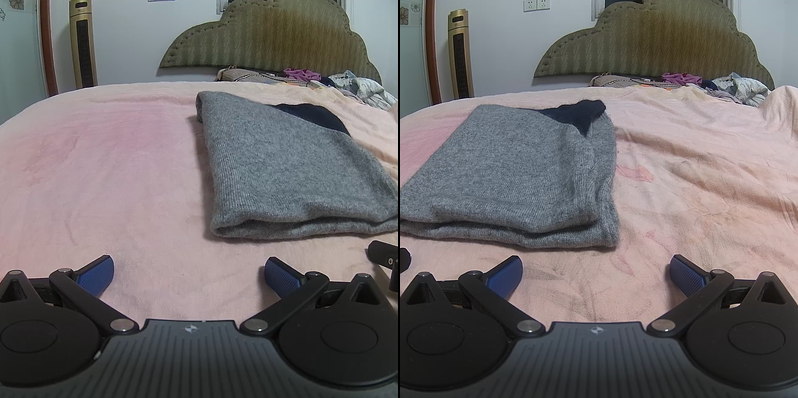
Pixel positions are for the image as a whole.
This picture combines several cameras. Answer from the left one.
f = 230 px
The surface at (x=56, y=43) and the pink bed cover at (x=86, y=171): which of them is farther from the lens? The surface at (x=56, y=43).
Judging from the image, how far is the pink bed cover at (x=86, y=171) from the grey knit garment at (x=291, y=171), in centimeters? 21.7 cm.
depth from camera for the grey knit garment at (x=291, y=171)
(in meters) 0.204 m.
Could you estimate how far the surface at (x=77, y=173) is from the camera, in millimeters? 231 mm.
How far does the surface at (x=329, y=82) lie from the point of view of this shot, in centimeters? 126.1 cm.
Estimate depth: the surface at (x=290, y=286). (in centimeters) 10.5 cm.
